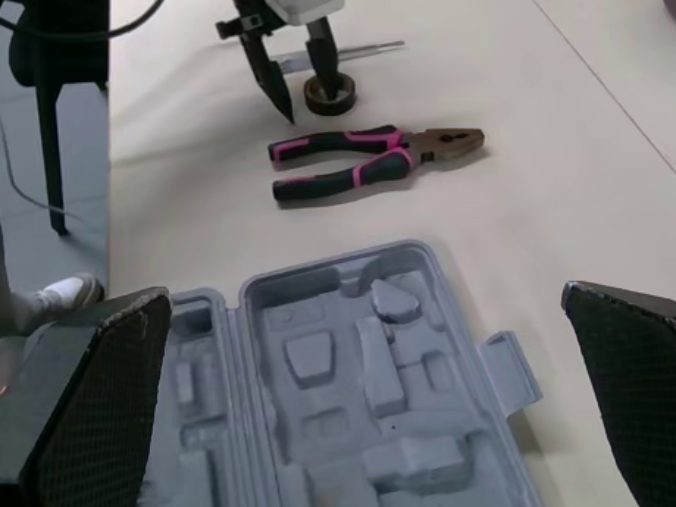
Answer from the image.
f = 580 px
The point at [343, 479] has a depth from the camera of 0.281 m.
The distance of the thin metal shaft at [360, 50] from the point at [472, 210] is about 0.192 m.
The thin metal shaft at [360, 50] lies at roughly 0.493 m from the camera.
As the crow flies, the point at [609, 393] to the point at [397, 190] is 0.318 m.
